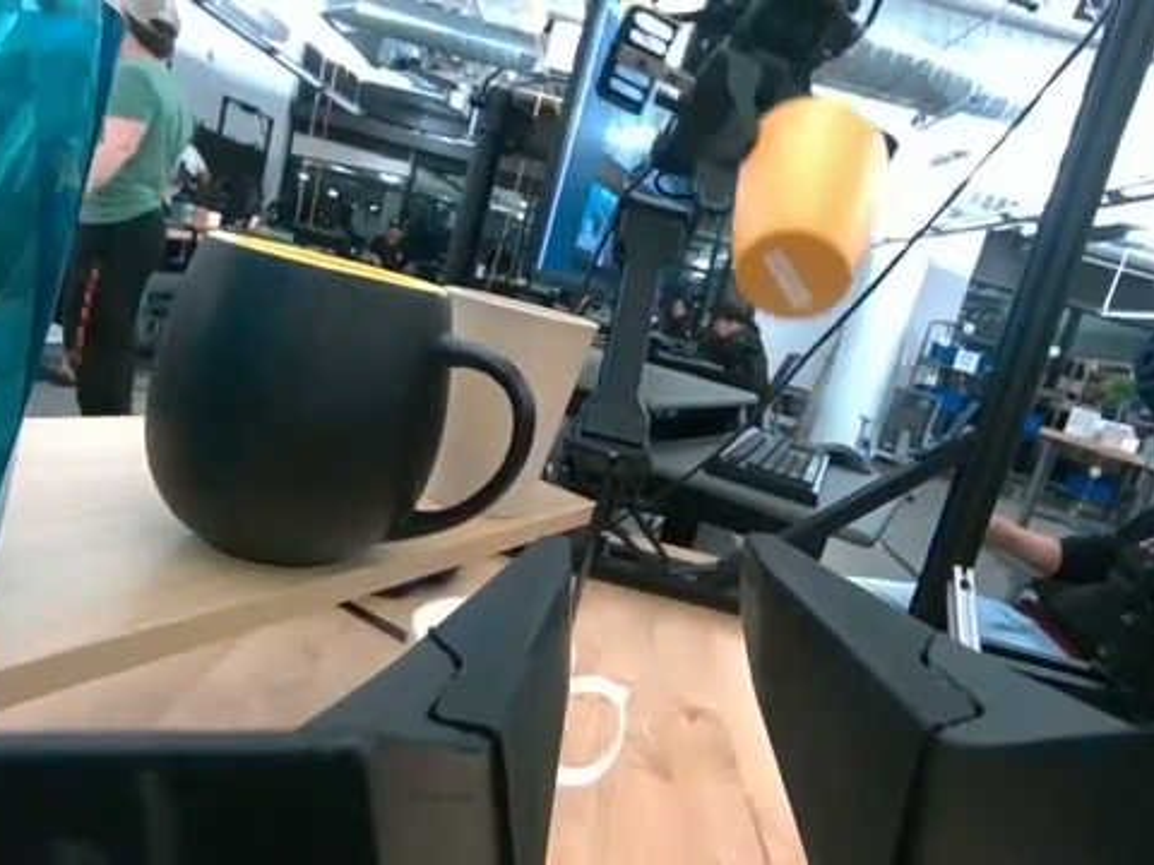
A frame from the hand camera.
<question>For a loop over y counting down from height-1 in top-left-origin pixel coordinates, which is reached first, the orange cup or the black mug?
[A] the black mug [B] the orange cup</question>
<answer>[A]</answer>
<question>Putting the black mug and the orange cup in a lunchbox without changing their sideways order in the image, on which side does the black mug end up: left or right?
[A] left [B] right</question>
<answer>[A]</answer>
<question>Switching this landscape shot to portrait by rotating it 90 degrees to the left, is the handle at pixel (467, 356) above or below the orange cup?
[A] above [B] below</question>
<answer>[B]</answer>
